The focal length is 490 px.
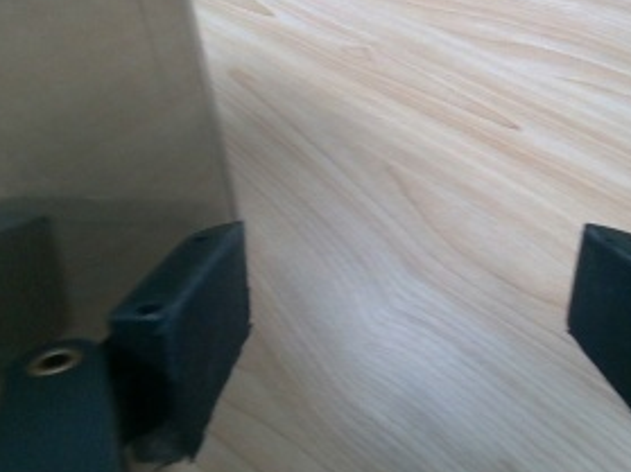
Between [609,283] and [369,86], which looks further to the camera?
[369,86]

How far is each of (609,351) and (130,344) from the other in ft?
0.265

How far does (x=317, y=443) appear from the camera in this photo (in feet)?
0.445

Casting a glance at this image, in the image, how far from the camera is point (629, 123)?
0.203 metres

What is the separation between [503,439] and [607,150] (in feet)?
0.435

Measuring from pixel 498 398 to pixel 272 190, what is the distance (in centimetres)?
11.7

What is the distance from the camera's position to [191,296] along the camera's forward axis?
7.6 cm

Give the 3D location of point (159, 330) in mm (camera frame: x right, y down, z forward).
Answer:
(-21, 13, 69)

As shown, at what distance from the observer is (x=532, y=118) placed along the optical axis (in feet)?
0.697

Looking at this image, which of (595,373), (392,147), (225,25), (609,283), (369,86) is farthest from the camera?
(225,25)

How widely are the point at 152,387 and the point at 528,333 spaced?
11.7 cm

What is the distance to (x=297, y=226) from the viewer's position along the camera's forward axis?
18.9cm

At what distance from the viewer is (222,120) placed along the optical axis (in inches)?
9.44

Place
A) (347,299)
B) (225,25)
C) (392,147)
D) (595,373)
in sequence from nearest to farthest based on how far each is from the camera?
(595,373)
(347,299)
(392,147)
(225,25)

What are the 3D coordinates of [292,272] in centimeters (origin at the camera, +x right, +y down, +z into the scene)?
(-0.7, 1.3, 17.5)

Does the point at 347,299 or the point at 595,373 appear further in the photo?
the point at 347,299

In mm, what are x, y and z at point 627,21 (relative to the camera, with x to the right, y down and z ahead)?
(173, -119, 256)

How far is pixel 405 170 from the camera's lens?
201mm

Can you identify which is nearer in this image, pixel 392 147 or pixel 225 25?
pixel 392 147

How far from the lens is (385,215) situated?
18.6 cm

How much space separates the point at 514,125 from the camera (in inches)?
8.31

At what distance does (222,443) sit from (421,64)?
203 mm

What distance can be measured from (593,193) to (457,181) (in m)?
0.052
